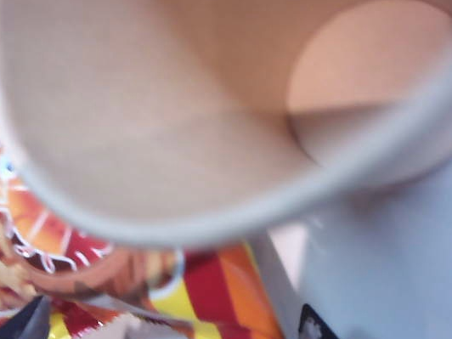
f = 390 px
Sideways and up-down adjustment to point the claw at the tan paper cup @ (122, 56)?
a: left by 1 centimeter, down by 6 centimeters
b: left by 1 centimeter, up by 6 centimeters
b
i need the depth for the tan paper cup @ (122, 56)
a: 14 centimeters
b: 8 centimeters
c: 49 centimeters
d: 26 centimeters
b
